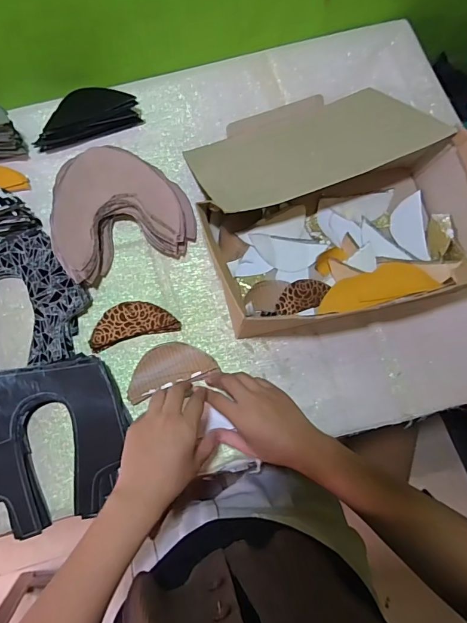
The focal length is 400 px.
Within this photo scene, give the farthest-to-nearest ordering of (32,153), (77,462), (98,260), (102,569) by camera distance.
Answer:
(32,153)
(98,260)
(77,462)
(102,569)

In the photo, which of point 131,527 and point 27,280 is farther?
point 27,280

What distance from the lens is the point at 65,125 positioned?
56.0 cm

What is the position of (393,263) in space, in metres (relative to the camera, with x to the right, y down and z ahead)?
(0.212, -0.068, 0.576)

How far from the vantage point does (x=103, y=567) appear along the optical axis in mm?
331

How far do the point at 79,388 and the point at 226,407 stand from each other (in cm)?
18.5

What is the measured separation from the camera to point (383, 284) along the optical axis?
0.570 meters

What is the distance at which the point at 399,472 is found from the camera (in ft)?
3.676

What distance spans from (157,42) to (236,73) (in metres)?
0.134

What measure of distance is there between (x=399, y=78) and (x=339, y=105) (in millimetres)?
135

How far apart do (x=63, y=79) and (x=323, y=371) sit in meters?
0.574

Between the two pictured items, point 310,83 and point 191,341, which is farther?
point 310,83

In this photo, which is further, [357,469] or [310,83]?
[310,83]

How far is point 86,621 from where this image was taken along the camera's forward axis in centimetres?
31.4

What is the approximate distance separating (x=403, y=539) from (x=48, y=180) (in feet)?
2.031

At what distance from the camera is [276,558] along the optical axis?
341 mm

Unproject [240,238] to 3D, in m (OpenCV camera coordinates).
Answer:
(0.007, -0.105, 0.566)

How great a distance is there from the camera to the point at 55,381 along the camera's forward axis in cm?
48.1

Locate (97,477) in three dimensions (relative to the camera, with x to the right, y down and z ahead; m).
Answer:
(-0.165, 0.197, 0.472)

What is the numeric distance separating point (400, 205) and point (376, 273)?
12.3cm

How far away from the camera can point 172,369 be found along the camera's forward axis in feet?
1.701

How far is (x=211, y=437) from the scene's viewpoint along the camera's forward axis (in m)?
0.441

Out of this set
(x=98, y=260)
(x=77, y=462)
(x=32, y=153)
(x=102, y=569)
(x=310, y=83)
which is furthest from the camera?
(x=310, y=83)
